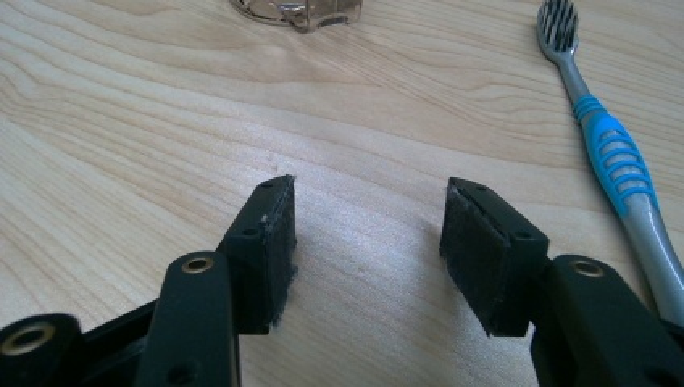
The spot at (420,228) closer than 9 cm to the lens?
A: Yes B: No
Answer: B
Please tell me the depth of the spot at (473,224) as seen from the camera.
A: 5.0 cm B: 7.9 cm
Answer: B
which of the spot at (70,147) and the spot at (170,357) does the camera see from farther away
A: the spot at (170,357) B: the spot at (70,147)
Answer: B
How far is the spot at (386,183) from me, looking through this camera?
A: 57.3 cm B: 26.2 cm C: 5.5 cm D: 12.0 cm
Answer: D
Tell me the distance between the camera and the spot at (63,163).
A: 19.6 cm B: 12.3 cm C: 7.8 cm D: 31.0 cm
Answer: B
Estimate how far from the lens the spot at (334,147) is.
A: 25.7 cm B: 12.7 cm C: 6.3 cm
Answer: B
